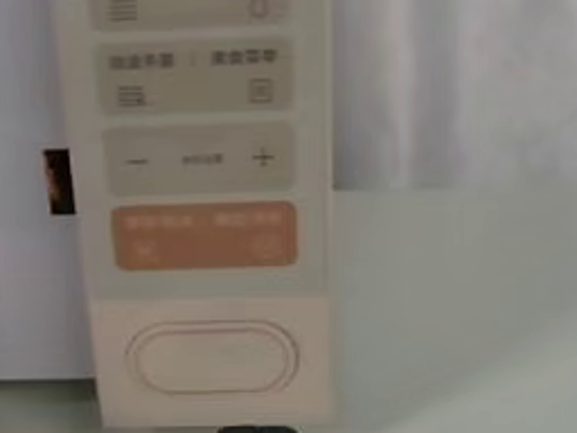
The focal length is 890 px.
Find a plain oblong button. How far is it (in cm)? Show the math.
Location: (215, 357)
Edge pixels: (129, 358), (298, 358)
Apparent span = 298 - 129 = 169 px
Real span ~ 5.7 cm
Distance = focal length * real span / apparent span = 890 * 5.7 / 169 = 30.0 cm
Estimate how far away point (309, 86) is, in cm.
26.6
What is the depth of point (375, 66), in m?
0.595
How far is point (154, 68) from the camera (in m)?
0.265
